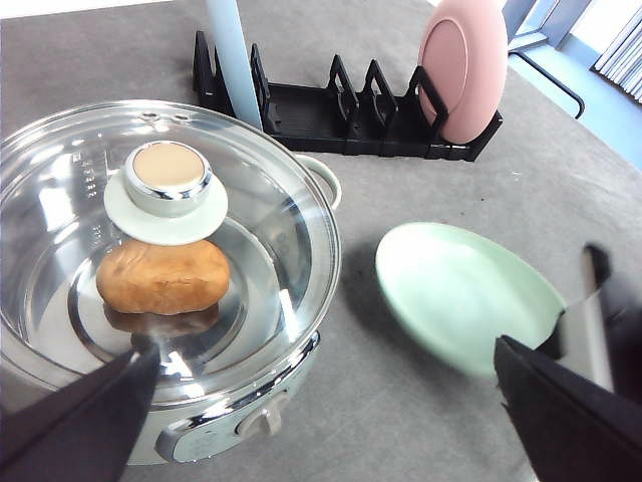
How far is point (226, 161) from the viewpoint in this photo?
38.6 cm

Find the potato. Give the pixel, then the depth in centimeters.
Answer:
[163, 276], 32.9 centimeters

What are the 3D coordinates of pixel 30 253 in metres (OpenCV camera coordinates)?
(-0.216, 0.009, 0.327)

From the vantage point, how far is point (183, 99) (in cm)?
59.3

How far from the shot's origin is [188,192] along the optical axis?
0.853ft

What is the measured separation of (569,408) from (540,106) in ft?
3.00

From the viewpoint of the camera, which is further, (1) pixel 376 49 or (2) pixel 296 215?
(1) pixel 376 49

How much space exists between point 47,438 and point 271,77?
67.1 cm

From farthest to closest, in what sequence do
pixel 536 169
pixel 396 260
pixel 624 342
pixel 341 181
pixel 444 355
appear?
1. pixel 536 169
2. pixel 341 181
3. pixel 396 260
4. pixel 444 355
5. pixel 624 342

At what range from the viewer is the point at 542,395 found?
91 millimetres

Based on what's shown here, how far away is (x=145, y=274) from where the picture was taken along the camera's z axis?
327mm

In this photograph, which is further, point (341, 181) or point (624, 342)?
point (341, 181)

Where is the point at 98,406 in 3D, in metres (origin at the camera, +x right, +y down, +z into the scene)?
(-0.041, 0.029, 0.080)

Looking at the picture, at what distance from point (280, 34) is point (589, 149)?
586 mm

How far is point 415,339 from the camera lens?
432 millimetres

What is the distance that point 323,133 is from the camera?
24.76 inches

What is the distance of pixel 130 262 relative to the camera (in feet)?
1.08

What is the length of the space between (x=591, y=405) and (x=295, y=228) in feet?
1.02
